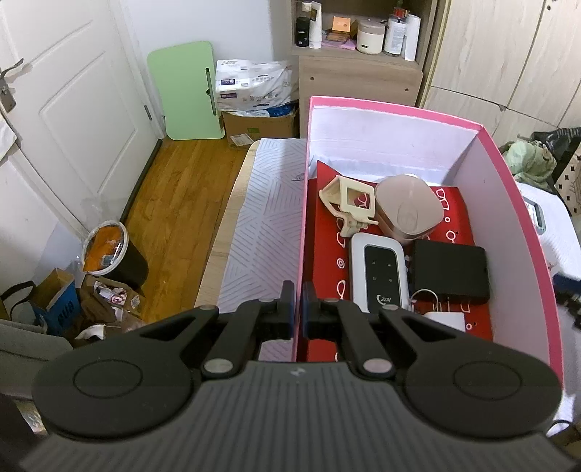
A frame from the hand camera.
Prompt: Pick the farther one: the green board at <189, 91> or pixel <263, 174>.
Response: the green board at <189, 91>

Prompt: Tell me the depth offset from the pink box at <515, 203> to the bin at <112, 254>.
Response: 49.9 centimetres

Prompt: How far does the black case at <450, 270> lie from the point of view of this shot?
Response: 25.2 centimetres

Prompt: Find which of the shelf cabinet at <357, 62> and the beige pod at <408, 211> lies farther from the camera.
Response: the shelf cabinet

Prompt: What depth would a depth sensor at the camera report for the white-and-black pocket router at <379, 274>?
Response: 24.8 centimetres

Prompt: What's the depth of the cream frame-shaped holder at <348, 206> in this frame?
Response: 26.7 centimetres

Prompt: Q: distance between the black case at <450, 270> and the white-and-black pocket router at <379, 274>?
Response: 8.1 centimetres

Prompt: Report the depth value at pixel <313, 241>.
Response: 25.8 centimetres

